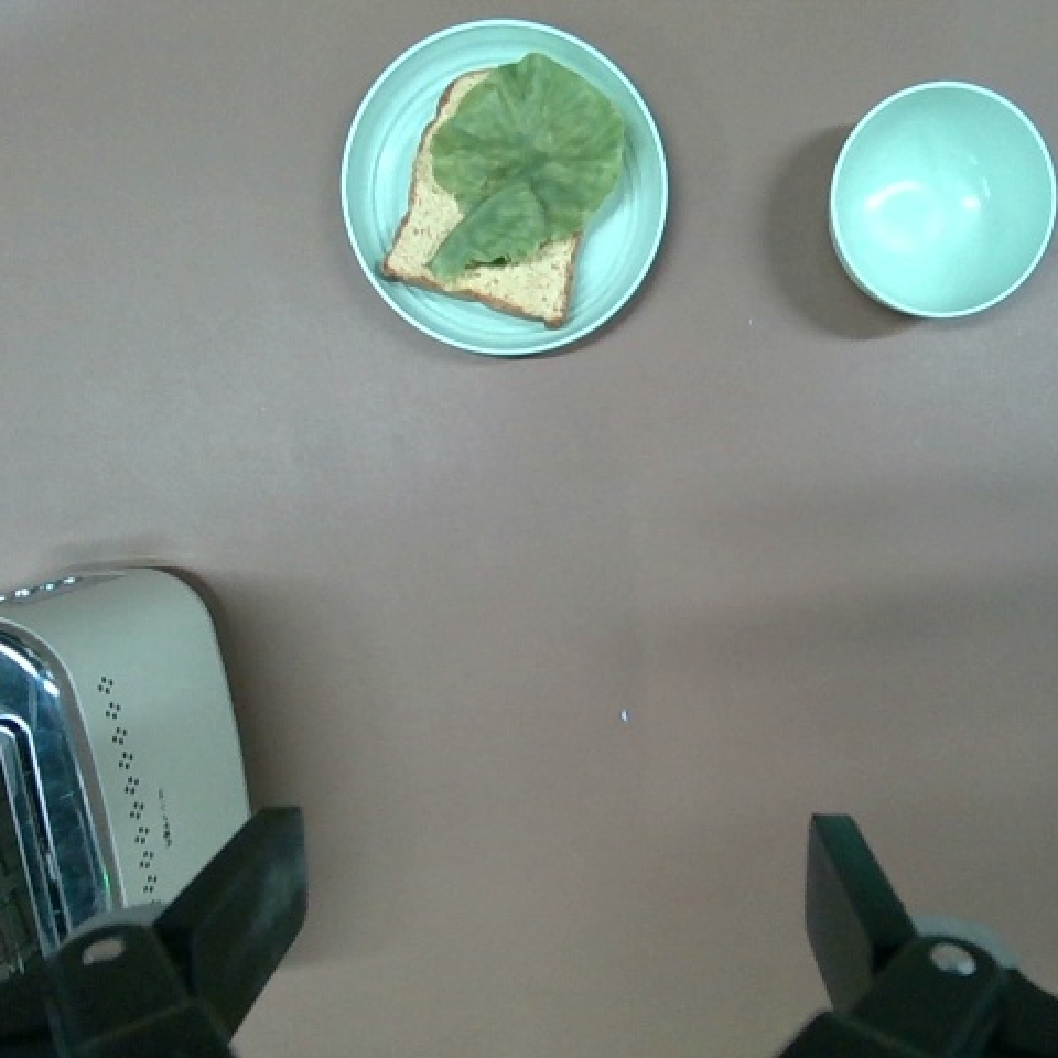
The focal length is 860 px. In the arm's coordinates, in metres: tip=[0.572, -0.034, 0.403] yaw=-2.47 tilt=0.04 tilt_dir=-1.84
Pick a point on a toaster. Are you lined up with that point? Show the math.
Toaster: at (71, 781)
Going straight down, the gripper lands at: (579, 592)
Gap right in the picture ≈ -0.236 m
Gap up in the picture ≈ -0.061 m
Picture right, in the arm's axes = (cos(yaw), sin(yaw)) = (cos(-2.47), sin(-2.47)) = (-0.783, -0.622)
Picture up, in the arm's axes = (-sin(yaw), cos(yaw)) = (0.622, -0.783)
Move = gap right · picture right + gap up · picture up = -0.236 · (-0.783, -0.622) + (-0.061) · (0.622, -0.783) = (0.147, 0.195) m
Goal = tip + move = (0.572, -0.034) + (0.147, 0.195) = (0.719, 0.161) m
Distance to move = √(0.147² + 0.195²) = 0.244 m
Lined up (within 0.02 m)? 0.244 ≥ 0.02, so no
